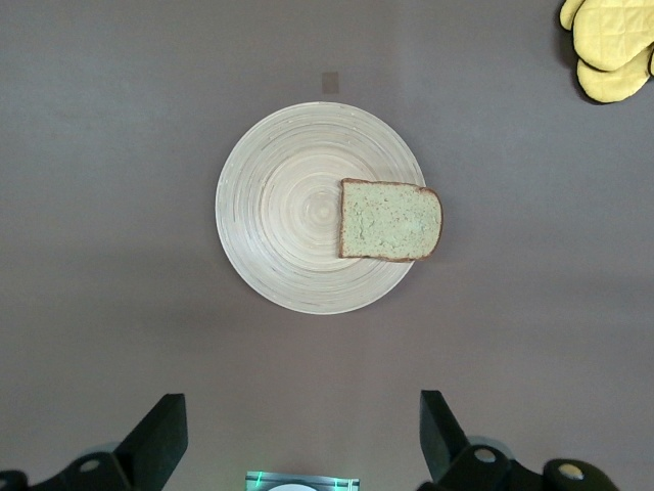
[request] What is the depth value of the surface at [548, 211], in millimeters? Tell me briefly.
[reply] The surface at [548, 211] lies at roughly 599 mm from the camera.
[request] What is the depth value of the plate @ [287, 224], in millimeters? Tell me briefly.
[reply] The plate @ [287, 224] lies at roughly 598 mm from the camera.
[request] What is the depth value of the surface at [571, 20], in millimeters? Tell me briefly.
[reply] The surface at [571, 20] lies at roughly 541 mm from the camera.
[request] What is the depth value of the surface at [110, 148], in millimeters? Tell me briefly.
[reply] The surface at [110, 148] lies at roughly 589 mm from the camera.
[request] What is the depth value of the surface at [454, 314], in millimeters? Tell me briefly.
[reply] The surface at [454, 314] lies at roughly 629 mm from the camera.
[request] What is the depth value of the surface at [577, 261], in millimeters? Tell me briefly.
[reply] The surface at [577, 261] lies at roughly 611 mm from the camera.
